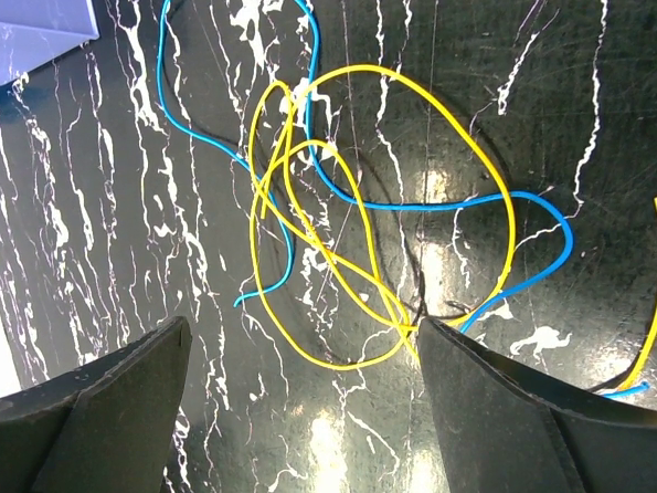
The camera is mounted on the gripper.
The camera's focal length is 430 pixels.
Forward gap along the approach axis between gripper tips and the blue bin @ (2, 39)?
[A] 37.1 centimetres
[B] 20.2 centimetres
B
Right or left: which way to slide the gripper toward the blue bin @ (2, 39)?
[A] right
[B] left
B
